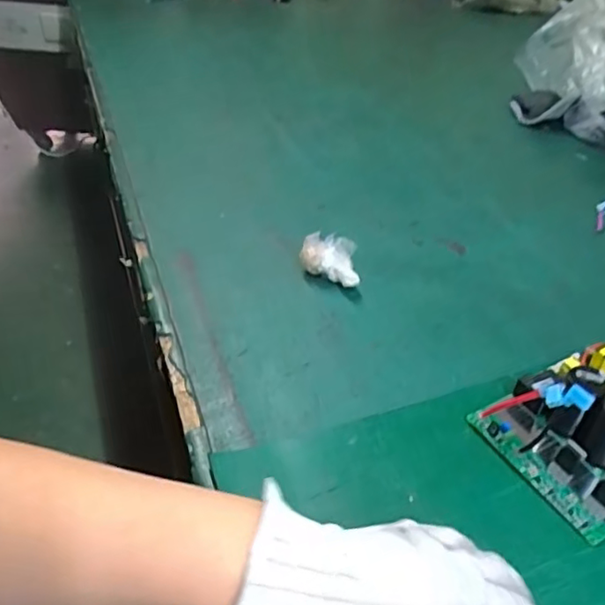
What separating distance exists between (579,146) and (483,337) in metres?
0.52

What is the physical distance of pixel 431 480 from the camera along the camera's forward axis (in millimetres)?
422

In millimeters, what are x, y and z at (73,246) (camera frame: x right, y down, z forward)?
(-763, -187, 2055)

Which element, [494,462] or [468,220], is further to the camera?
[468,220]

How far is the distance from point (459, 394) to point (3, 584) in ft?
1.15

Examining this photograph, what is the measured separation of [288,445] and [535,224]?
0.45 metres

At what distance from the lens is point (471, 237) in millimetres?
691

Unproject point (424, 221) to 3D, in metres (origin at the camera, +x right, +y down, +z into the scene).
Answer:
(0.146, -0.097, 0.727)

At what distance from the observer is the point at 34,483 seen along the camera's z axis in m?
0.25

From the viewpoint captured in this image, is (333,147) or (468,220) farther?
(333,147)

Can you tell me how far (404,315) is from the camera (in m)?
0.57

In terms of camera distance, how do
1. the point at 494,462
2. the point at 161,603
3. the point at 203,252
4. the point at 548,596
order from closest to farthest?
1. the point at 161,603
2. the point at 548,596
3. the point at 494,462
4. the point at 203,252

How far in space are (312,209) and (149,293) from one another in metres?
0.23

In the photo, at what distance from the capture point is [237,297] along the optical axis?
0.59m

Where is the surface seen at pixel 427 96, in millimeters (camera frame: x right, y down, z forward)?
(228, -374, 1111)

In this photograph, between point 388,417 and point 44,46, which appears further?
point 44,46

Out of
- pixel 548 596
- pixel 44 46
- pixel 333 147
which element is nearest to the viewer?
pixel 548 596

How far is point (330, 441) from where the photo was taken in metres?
0.44

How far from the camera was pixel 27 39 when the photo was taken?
227.9cm

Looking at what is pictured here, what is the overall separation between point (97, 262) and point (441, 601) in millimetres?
1943

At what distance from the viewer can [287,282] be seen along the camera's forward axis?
2.001ft

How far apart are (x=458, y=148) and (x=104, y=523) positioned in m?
0.82

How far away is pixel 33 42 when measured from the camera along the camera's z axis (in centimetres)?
229.0
